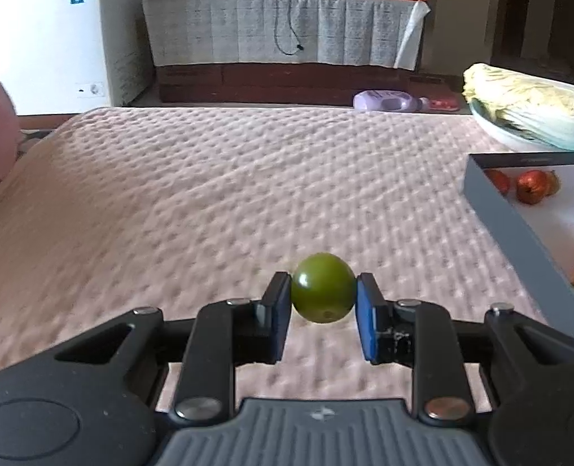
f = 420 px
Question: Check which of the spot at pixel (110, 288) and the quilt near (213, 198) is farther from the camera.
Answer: The quilt near (213, 198)

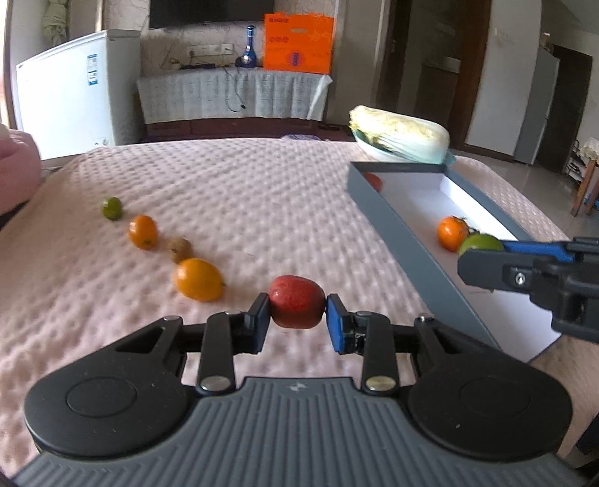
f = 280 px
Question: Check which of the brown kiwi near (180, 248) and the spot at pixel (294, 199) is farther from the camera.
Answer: The spot at pixel (294, 199)

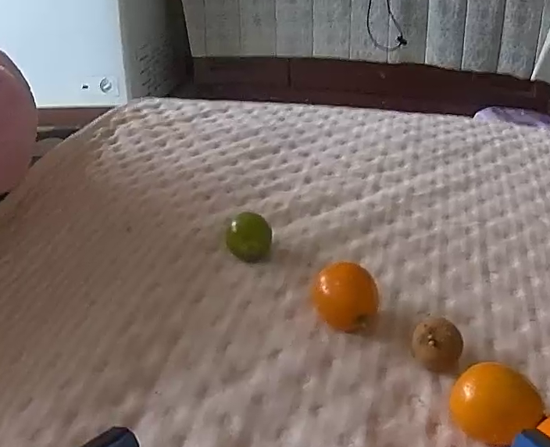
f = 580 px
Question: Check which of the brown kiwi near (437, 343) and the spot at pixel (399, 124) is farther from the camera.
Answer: The spot at pixel (399, 124)

